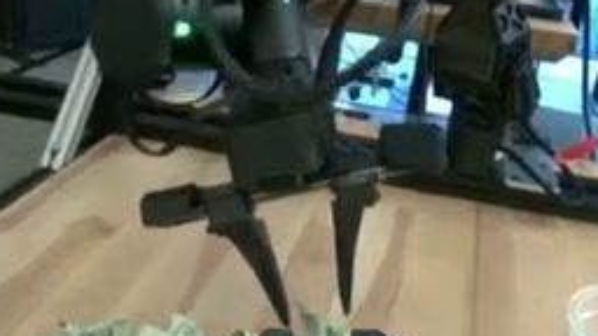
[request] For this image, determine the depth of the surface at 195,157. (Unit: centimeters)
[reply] 75.1 centimeters
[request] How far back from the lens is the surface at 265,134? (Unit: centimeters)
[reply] 41.4 centimeters
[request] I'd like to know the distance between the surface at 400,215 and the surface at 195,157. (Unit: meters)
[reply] 0.213 meters
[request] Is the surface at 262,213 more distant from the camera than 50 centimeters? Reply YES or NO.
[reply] YES
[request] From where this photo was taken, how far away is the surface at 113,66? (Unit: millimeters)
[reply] 418 millimeters
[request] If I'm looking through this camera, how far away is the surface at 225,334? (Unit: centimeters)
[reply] 47.1 centimeters
